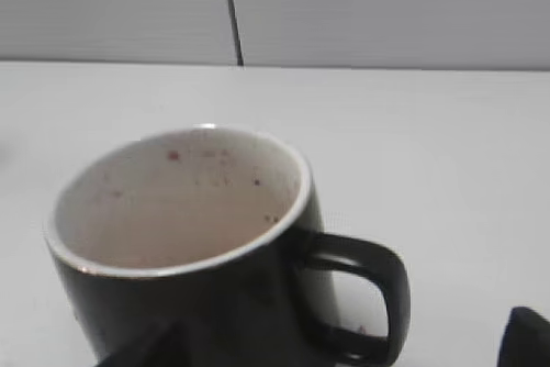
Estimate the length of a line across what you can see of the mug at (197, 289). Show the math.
Actual span ≈ 7.9 cm
Edges: (94, 349), (320, 218)
Span in the image = sqrt((320 - 94)^2 + (349 - 218)^2) = 261 px
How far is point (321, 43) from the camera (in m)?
0.418
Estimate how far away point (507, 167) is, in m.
0.324
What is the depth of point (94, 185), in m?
0.179
